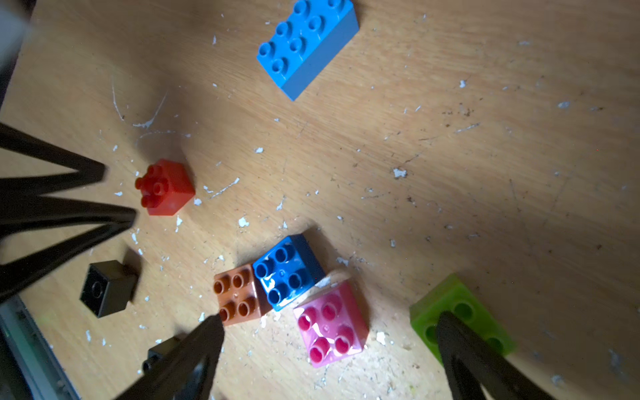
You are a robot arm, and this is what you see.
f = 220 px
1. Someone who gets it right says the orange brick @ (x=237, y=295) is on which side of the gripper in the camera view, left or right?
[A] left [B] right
A
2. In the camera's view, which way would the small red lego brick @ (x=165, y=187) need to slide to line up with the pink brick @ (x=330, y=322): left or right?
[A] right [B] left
A
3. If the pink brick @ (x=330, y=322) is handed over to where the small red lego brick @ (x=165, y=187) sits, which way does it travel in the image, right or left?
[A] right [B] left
B
